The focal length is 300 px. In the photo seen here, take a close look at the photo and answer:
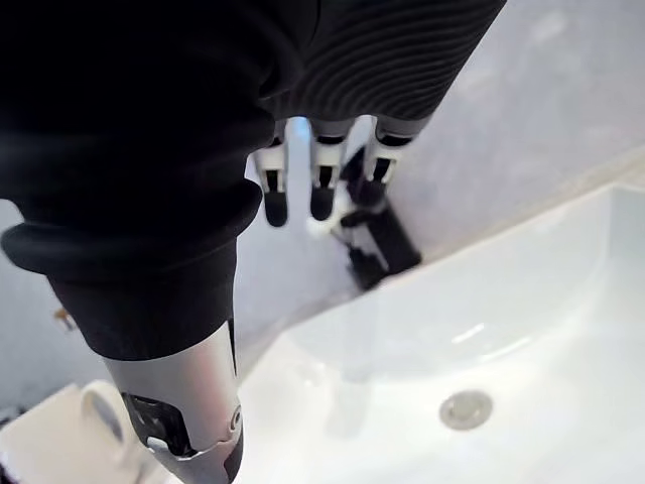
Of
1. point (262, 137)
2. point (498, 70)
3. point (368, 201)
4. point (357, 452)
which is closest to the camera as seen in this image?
point (262, 137)

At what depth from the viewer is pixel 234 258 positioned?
0.07 m

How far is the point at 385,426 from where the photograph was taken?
33.7 centimetres

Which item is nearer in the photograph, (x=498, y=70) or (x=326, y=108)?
(x=326, y=108)

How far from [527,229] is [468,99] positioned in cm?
20.0

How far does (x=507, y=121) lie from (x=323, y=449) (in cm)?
46.1

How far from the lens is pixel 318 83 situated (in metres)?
0.07

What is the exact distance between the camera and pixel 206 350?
73 millimetres

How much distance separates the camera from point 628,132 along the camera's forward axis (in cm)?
35.2

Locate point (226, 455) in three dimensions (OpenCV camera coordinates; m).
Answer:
(-0.025, 0.056, 0.085)

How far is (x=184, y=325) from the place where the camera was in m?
0.07

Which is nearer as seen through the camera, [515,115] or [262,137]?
[262,137]

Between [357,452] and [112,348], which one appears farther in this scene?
[357,452]

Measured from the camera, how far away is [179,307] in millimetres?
65

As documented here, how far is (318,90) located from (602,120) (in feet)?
1.53

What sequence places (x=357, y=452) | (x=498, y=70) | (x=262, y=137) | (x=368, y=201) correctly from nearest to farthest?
(x=262, y=137) < (x=368, y=201) < (x=357, y=452) < (x=498, y=70)

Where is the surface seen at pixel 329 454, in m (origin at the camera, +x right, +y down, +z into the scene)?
(0.016, 0.214, 0.329)

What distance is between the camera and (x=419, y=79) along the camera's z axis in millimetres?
67

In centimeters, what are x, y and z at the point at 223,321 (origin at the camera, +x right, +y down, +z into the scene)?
(-2.2, 1.6, 7.4)

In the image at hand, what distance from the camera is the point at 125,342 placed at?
6.6cm

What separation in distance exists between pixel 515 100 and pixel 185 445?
1.610 feet

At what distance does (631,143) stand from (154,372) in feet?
1.72

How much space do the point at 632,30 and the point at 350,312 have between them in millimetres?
470
